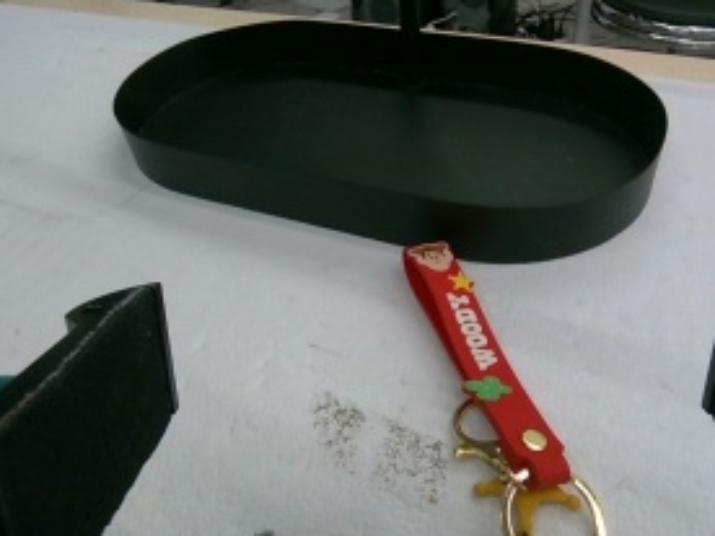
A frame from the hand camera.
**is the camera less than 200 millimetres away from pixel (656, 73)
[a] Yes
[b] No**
[b] No

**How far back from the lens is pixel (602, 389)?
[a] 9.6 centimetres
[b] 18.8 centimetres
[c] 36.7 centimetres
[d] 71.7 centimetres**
[b] 18.8 centimetres

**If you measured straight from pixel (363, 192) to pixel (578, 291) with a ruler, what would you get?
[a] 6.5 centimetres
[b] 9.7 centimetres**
[b] 9.7 centimetres

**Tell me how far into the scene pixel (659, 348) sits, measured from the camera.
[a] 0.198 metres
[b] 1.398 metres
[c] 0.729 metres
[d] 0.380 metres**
[a] 0.198 metres

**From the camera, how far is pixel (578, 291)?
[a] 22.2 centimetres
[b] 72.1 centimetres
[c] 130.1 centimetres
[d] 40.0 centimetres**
[a] 22.2 centimetres

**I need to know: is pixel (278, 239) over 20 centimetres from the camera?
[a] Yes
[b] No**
[a] Yes

